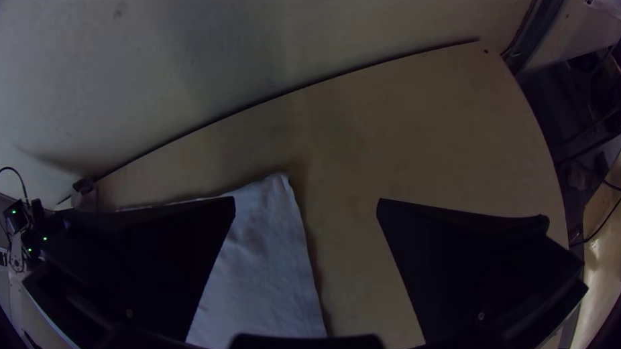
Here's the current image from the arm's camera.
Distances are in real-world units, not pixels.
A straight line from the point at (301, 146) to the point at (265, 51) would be 4.2 inches long.
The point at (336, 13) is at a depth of 6.8 inches.
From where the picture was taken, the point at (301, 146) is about 9.4 inches away.
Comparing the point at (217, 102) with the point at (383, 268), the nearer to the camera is the point at (383, 268).
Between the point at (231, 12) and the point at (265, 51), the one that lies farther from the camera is the point at (265, 51).
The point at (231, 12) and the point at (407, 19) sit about 7.0 inches from each other.
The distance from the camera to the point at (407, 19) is 7.4 inches.
